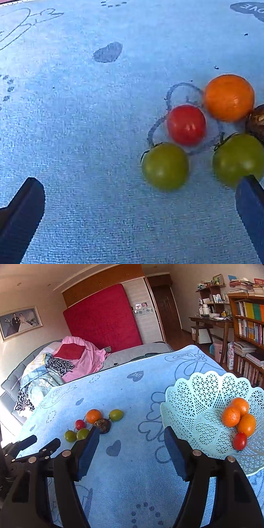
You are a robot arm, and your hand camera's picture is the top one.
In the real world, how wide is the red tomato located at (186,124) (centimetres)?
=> ~2.8 centimetres
